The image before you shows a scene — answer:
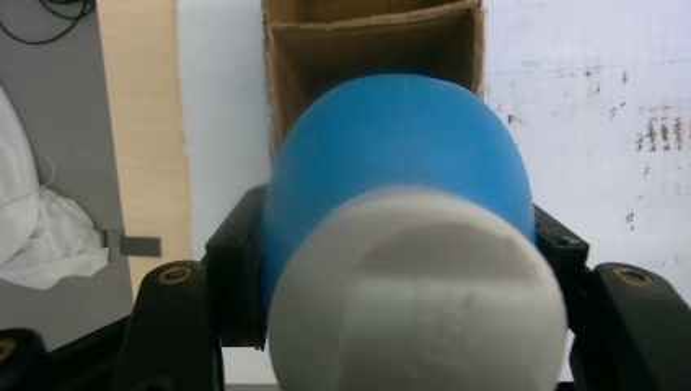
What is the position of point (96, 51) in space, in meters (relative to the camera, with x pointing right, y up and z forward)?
(-0.732, 0.426, 1.031)

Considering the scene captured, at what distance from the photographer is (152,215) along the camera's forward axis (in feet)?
1.230

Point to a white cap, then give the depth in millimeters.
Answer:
(416, 294), 52 millimeters

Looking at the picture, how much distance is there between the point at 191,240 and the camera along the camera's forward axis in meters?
0.366

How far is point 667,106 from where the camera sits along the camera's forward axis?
12.24 inches

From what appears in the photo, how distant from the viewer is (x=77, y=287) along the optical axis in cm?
113.7

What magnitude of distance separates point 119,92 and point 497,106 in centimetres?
37.2

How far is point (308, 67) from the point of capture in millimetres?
230

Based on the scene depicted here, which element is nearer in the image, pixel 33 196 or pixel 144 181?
pixel 144 181

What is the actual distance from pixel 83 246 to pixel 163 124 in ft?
3.208

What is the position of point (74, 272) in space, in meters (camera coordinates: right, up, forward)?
(-0.844, -0.239, 1.089)

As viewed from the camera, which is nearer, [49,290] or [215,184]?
[215,184]

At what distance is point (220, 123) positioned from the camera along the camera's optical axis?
0.345m

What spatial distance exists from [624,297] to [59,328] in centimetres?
154.8

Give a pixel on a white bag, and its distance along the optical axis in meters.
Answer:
(41,237), 1.062 meters

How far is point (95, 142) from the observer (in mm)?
1068

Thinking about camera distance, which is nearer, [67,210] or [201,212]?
[201,212]

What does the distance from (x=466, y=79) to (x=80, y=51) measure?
126.6cm

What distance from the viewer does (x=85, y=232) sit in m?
1.080
